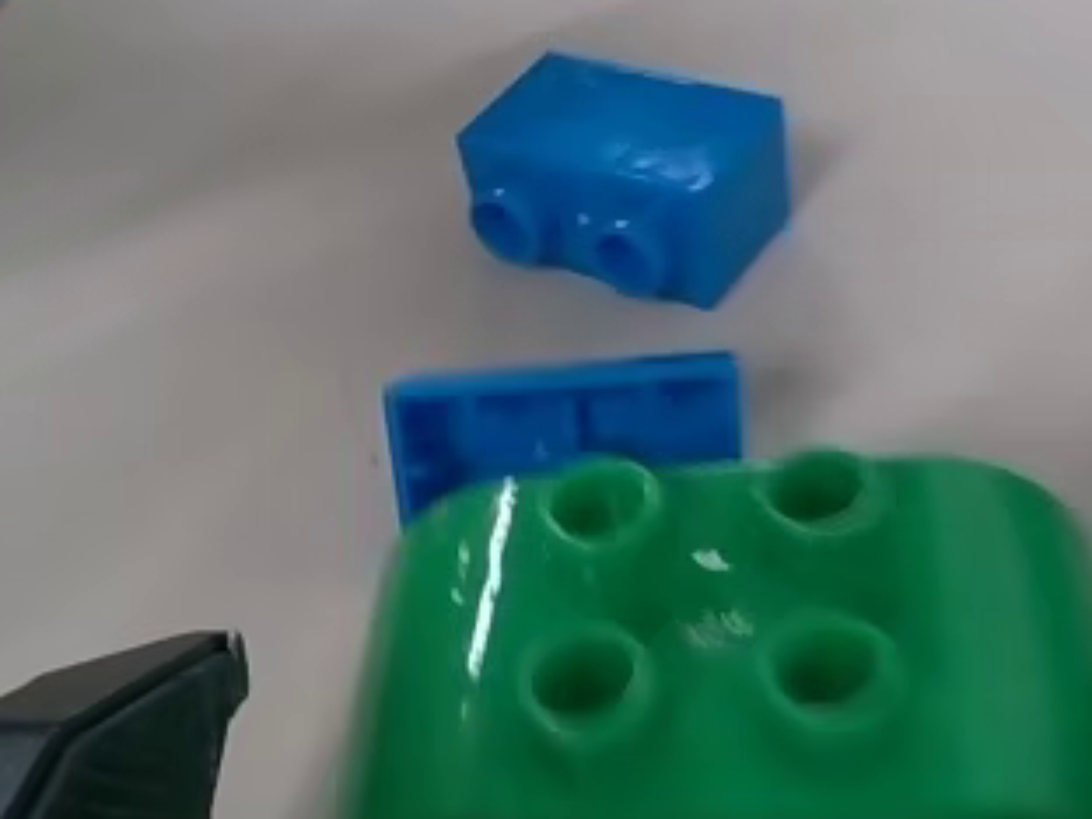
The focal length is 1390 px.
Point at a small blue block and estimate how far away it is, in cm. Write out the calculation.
Pixel: (621, 176)
Opposite edges: (461, 149), (790, 212)
Apparent size = √((790 − 461)² + (212 − 149)²) = 335 px
Physical size ≈ 3.6 cm
Distance = focal length × physical size ÷ apparent size = 1390 × 3.6 ÷ 335 = 14.9 cm
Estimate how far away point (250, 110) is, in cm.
18.6
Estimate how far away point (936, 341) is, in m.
0.142
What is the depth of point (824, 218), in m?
0.157
